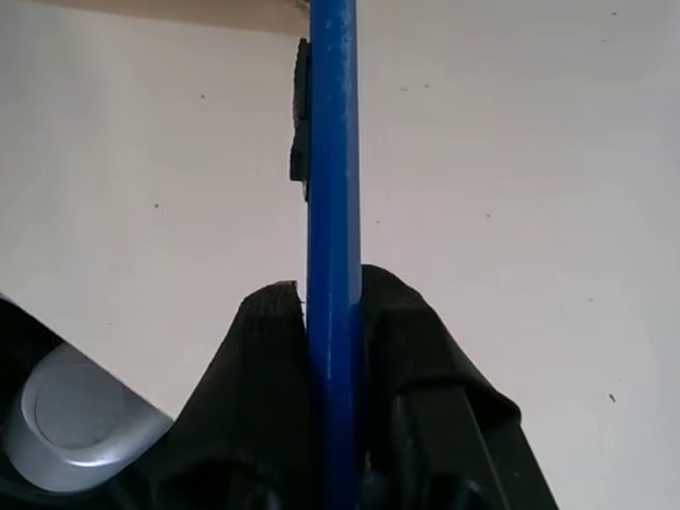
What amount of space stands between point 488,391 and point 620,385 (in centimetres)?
15.5

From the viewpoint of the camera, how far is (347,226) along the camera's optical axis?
0.246 ft

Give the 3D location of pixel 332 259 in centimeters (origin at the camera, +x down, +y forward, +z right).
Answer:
(0.1, 7.3, -0.1)

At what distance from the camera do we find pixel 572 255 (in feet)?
0.621

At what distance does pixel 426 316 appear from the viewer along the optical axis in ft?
0.244

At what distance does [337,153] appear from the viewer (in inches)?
3.01

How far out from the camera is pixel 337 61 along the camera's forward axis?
79 mm

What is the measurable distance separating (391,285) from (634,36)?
0.445 feet

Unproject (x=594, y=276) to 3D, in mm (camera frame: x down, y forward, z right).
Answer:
(7, 190, 83)

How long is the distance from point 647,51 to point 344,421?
0.158 metres

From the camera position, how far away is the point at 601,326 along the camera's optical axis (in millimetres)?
194

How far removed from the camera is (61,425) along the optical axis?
1.170 ft

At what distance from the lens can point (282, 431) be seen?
6.0 cm

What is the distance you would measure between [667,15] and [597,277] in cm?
8.0

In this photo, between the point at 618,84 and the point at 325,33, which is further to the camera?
the point at 618,84

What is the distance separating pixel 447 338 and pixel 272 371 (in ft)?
0.073

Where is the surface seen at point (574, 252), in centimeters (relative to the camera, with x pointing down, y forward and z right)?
(-0.1, 18.9, 7.6)

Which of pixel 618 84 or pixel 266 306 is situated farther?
pixel 618 84

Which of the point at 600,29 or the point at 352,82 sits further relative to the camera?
the point at 600,29

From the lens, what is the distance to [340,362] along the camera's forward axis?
0.070 m
